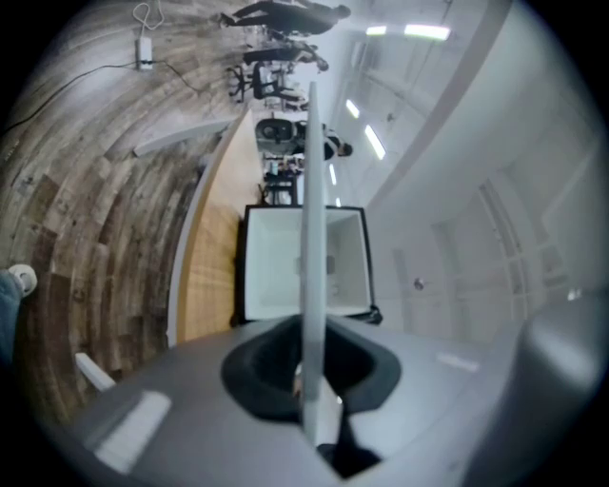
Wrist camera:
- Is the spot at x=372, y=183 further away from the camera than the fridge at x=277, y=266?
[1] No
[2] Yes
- 2
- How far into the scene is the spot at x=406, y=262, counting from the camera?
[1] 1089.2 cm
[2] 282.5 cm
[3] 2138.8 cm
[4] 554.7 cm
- 2
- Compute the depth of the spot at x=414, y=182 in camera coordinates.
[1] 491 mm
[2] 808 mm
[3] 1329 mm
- 3
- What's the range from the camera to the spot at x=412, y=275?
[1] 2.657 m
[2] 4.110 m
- 1
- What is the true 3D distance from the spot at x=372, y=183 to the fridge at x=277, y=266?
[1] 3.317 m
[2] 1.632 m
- 1
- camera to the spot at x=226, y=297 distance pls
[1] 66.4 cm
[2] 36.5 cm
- 2
